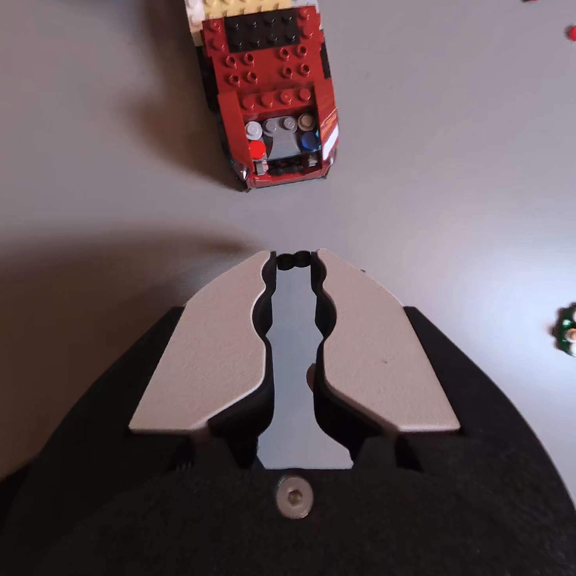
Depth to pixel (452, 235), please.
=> 6.9 inches
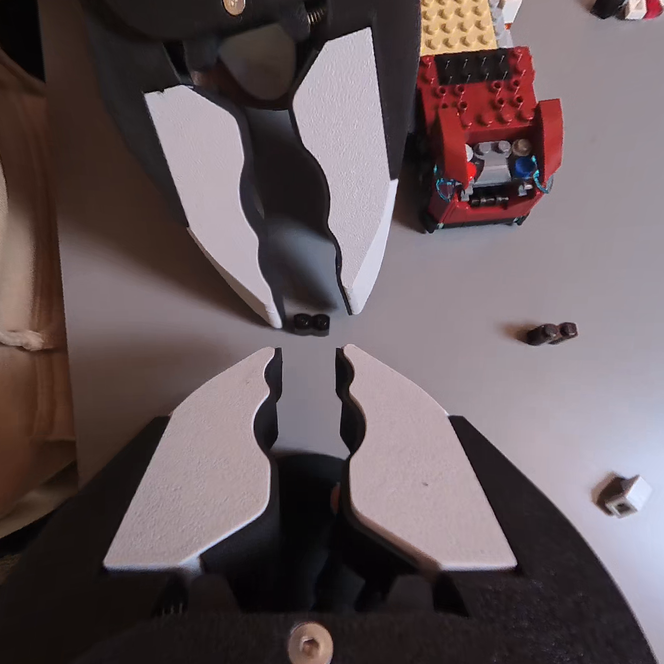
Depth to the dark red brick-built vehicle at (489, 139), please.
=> 6.9 inches
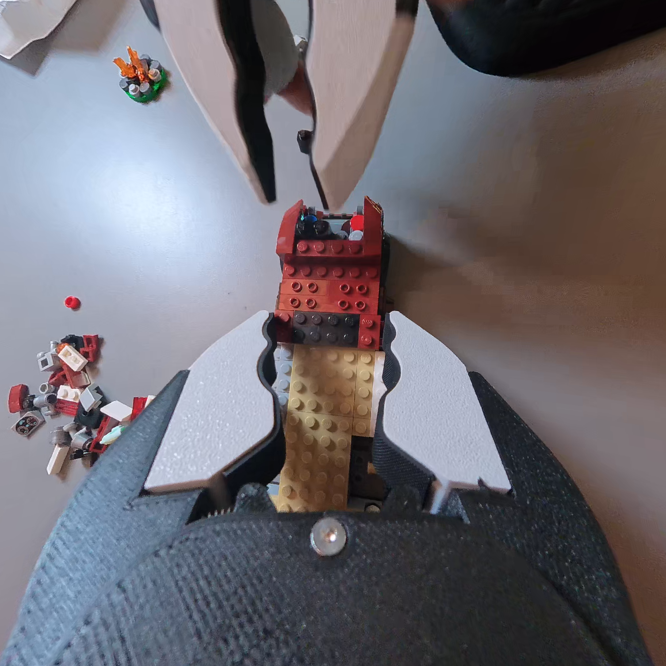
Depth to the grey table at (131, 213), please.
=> 7.8 inches
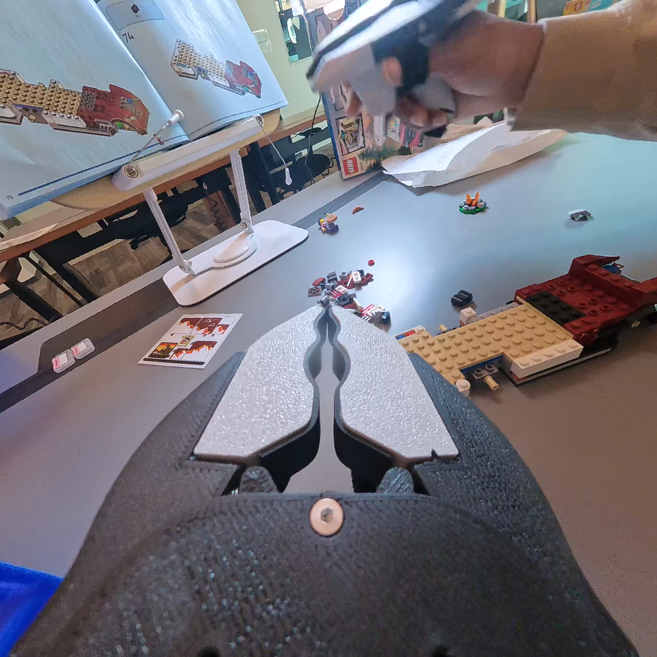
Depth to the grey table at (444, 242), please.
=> 13.0 inches
